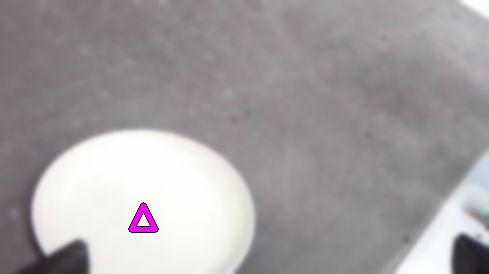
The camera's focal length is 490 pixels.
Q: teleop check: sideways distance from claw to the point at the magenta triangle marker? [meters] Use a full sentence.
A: The horizontal offset in the image from the tool tip to the point at the magenta triangle marker is 0.130 metres left.
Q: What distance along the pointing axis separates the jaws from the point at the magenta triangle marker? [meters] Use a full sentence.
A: The remaining forward travel before the fingers are even with the point at the magenta triangle marker is 0.326 metres.
